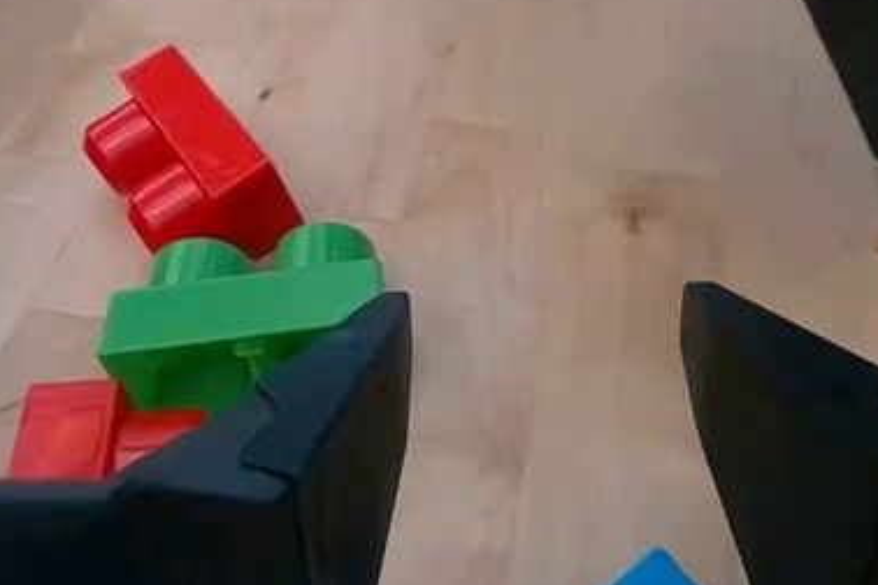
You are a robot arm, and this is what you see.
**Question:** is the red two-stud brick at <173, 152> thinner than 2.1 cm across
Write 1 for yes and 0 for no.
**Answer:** 0

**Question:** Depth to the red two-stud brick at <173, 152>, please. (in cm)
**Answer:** I'd say 20.5 cm.

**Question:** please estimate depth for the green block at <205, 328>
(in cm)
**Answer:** About 16.6 cm from the camera.

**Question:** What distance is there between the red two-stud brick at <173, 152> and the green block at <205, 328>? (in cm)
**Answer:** Around 6.2 cm.

